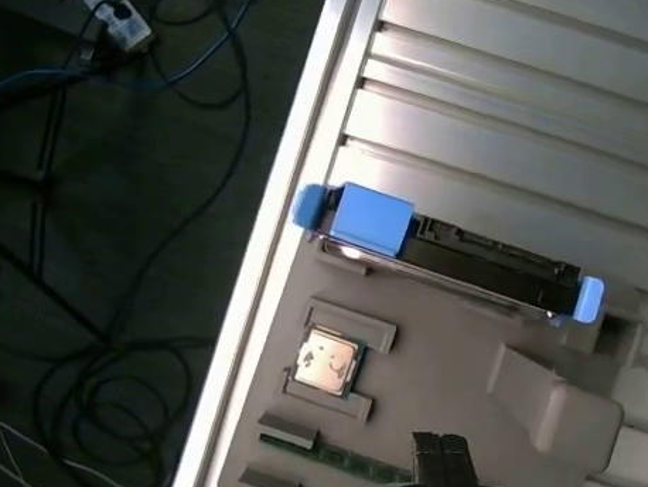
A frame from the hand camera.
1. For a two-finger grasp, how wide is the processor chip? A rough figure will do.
Approximately 4 cm
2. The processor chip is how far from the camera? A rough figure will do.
Approximately 34 cm
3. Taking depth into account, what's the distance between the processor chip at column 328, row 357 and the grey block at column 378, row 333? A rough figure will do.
Approximately 3 cm
